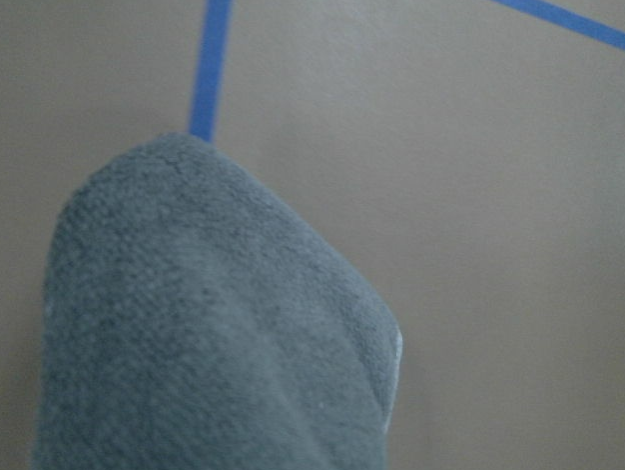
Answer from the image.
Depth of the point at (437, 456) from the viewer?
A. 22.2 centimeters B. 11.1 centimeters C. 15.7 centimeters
A. 22.2 centimeters
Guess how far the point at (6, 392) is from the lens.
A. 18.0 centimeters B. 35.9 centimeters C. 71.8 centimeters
A. 18.0 centimeters
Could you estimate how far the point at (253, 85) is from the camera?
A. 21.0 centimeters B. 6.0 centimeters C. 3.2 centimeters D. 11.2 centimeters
A. 21.0 centimeters
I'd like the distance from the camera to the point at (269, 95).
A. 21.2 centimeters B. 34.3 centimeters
A. 21.2 centimeters
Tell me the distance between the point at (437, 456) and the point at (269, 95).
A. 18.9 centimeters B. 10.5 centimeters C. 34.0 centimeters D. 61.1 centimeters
A. 18.9 centimeters
